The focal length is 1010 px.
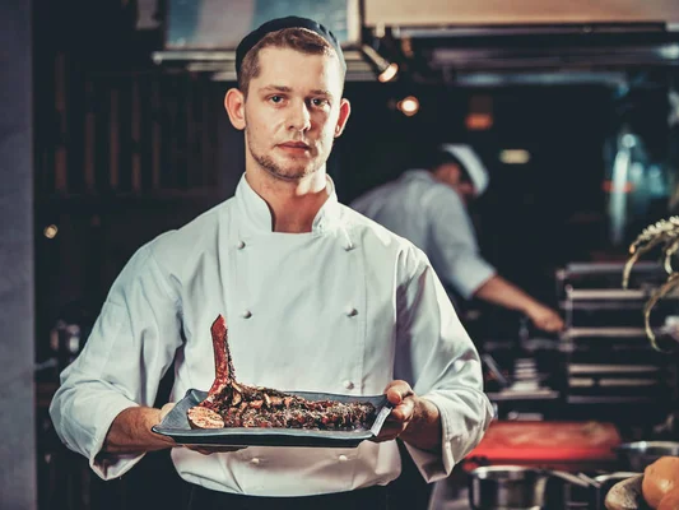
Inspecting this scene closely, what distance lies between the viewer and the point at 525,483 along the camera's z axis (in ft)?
9.92

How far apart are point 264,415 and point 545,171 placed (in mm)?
8544

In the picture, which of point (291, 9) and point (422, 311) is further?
point (291, 9)

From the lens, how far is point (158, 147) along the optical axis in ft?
19.4

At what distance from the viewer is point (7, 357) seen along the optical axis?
11.9 ft

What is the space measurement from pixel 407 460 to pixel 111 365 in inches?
45.0

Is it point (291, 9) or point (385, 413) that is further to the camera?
point (291, 9)

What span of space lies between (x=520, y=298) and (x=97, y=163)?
8.03 ft

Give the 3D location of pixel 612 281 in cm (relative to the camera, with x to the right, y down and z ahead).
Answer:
(154, 15, 566)

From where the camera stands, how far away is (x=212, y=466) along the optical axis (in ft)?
7.60

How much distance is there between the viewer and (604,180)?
1042 centimetres

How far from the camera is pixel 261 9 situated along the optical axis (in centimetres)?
393

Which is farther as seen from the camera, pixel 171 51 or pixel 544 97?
pixel 544 97

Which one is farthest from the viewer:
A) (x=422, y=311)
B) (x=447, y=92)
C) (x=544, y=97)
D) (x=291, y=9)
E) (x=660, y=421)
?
(x=544, y=97)

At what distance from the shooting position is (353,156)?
342 inches

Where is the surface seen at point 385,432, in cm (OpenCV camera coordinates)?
(9, 37, 207)

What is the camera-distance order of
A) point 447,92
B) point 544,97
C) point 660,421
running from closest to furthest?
1. point 660,421
2. point 447,92
3. point 544,97

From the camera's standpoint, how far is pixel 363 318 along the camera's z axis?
2306mm

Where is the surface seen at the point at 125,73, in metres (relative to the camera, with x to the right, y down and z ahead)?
(-1.19, -1.01, 5.60)

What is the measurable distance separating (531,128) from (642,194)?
188cm

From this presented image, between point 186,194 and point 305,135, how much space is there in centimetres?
383

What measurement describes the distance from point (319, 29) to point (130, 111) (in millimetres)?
3661

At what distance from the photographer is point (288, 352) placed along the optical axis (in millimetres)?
2302
